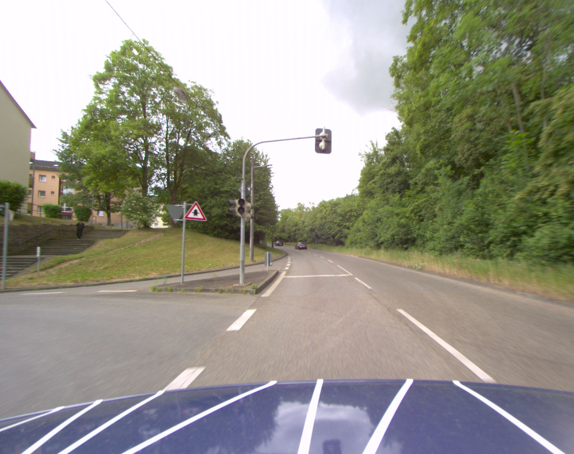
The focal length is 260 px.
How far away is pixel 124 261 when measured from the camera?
62.3ft

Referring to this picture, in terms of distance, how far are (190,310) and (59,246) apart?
20.7m

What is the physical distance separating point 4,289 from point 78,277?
2.85 meters

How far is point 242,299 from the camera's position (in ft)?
27.9

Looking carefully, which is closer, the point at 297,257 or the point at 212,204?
the point at 297,257

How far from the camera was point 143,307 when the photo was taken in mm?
8120

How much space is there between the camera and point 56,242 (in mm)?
22823

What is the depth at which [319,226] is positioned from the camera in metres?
48.4

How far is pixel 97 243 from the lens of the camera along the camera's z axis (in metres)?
23.6

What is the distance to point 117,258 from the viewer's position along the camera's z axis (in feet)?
63.8

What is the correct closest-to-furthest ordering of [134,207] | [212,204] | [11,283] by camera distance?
[11,283], [134,207], [212,204]

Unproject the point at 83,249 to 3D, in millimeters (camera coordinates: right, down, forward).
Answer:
(-15135, 1762, 21933)

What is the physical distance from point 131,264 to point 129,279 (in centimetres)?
302

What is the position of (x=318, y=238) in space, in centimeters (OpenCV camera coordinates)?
(703, 245, 5767)

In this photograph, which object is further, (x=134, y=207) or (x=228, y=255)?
(x=134, y=207)

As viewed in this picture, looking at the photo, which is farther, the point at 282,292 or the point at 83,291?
the point at 83,291

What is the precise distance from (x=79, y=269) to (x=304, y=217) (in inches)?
2223

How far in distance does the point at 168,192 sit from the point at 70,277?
753 inches

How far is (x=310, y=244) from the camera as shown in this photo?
60.4 metres

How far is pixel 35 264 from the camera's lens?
1698 centimetres

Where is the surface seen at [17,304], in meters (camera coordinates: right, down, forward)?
(-8.64, 2.54, 9.59)

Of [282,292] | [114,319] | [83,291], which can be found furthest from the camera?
[83,291]

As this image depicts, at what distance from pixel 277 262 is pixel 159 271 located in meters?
10.2
